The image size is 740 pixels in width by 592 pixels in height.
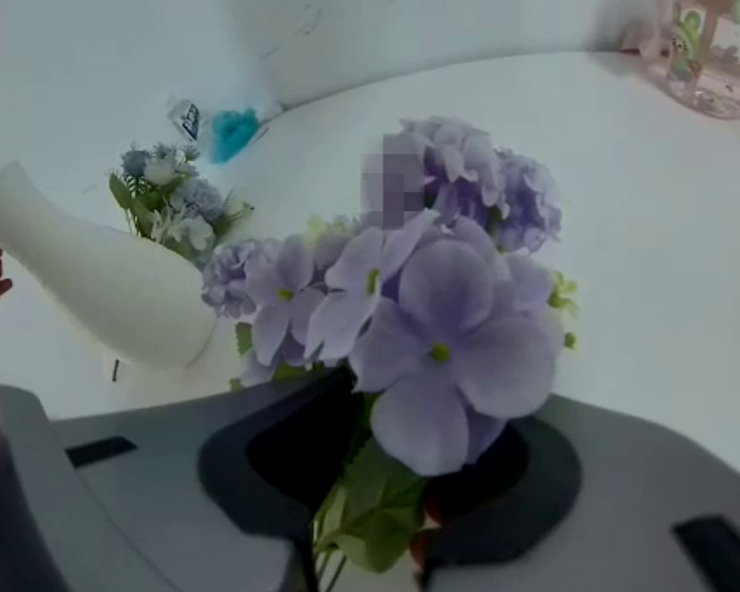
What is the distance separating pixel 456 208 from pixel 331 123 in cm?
32.2

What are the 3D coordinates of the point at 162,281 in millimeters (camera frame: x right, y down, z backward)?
(-168, -5, -186)

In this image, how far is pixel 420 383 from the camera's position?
2.98 inches

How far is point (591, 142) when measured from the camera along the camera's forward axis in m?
0.121

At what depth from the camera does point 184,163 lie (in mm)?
266

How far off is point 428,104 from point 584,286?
0.243 metres

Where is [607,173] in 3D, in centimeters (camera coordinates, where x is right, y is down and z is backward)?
(14.3, -6.8, -11.0)

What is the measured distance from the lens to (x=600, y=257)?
10.0 cm

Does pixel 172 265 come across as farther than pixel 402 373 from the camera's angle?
Yes

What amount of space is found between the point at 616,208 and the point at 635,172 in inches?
1.39

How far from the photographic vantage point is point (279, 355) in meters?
0.106

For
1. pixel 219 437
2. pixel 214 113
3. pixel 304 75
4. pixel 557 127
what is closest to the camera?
pixel 219 437

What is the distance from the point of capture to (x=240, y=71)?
417mm

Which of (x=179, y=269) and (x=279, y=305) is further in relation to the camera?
(x=179, y=269)

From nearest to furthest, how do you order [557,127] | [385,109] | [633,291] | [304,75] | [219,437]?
[219,437], [633,291], [557,127], [385,109], [304,75]

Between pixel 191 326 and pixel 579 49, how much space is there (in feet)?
1.628

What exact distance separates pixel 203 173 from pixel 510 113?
26.21 inches

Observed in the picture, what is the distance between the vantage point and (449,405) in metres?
0.071

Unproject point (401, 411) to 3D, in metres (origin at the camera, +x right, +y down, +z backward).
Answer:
(0.008, 0.033, -0.074)

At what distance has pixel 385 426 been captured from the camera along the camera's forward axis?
74 millimetres

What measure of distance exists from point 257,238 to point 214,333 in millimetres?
102

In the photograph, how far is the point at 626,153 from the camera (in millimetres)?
106

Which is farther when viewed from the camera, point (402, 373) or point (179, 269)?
point (179, 269)
